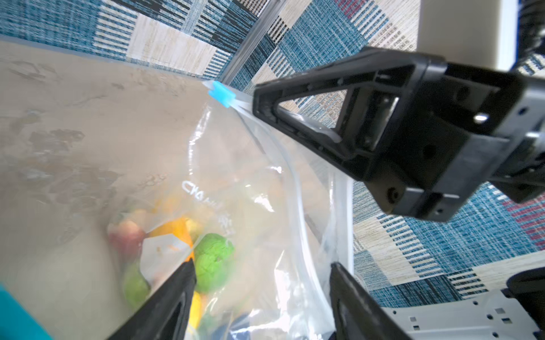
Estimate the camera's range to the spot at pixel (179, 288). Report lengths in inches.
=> approx. 2.9 inches
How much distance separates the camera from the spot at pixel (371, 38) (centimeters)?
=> approx. 51.5 centimeters
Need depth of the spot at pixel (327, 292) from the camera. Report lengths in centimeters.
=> approx. 20.3 centimeters
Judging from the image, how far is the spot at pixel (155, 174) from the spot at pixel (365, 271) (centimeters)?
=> approx. 70.5 centimeters
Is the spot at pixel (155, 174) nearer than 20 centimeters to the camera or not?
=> no
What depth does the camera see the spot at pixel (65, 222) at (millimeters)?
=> approx. 250 millimeters
